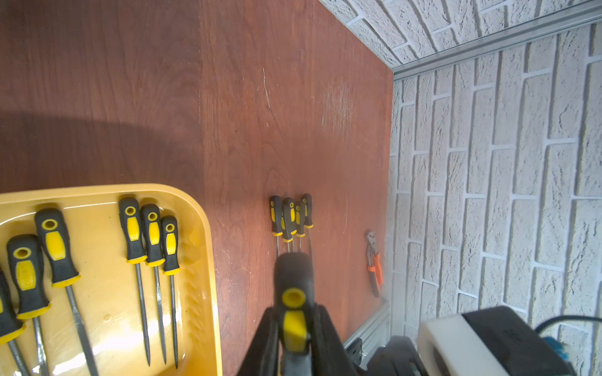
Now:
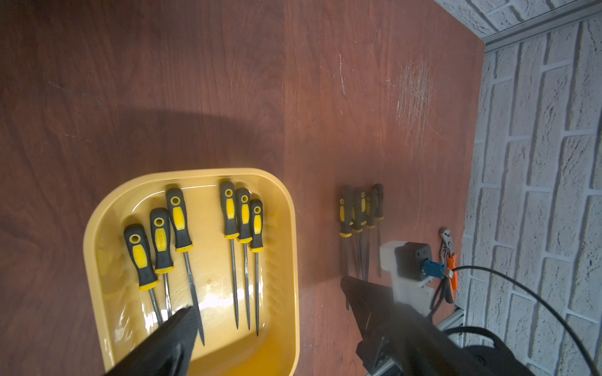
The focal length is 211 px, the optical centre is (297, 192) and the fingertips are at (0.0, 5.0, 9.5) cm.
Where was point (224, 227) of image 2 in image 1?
[127, 251]
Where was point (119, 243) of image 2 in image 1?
out of view
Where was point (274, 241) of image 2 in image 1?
[192, 261]
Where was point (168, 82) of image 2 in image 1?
[38, 79]
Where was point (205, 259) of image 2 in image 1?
[100, 291]
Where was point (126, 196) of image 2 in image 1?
out of view
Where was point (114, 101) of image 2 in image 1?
out of view
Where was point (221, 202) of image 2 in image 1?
[121, 222]
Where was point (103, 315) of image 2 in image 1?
out of view
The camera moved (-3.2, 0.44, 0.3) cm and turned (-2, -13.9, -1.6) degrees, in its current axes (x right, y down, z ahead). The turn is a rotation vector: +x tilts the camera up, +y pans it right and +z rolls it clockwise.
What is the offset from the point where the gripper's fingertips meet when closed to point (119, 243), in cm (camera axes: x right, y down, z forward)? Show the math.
In image 1: out of view, so can't triangulate
Depth by eye: about 18.9 cm
Right of the camera: about -15.9 cm
Down from the camera: about 4.3 cm
Offset = (right, down, depth) - fingertips = (-15.9, 4.3, 18.9) - (0.0, 5.0, 9.5) = (-15.9, -0.7, 9.4) cm
If I closed now, would that point be between the fingertips? no
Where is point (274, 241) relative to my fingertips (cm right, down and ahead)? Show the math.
In image 1: (192, 261)
Lens distortion: small
With the camera's turn undone = (192, 261) rotated by (2, 13.9, 1.6) degrees = (249, 246)
Parallax in x = 249 - 274 = -25 px
Pixels from centre = 249 - 297 = -48 px
Depth = (focal length * move right - pixels from centre * move ahead) / parallax = (211 * (-3.2) - (-48) * 0.3) / (-25) = (-675.2 - (-14.4)) / (-25) = -660.8 / (-25) = 26.4 cm
Right of the camera: about -2.8 cm
Down from the camera: about 5.8 cm
Offset = (right, down, depth) - fingertips = (-2.8, 5.8, 26.4) - (0.0, 5.0, 9.5) = (-2.8, 0.8, 16.9) cm
If I closed now, would that point be between the fingertips? no
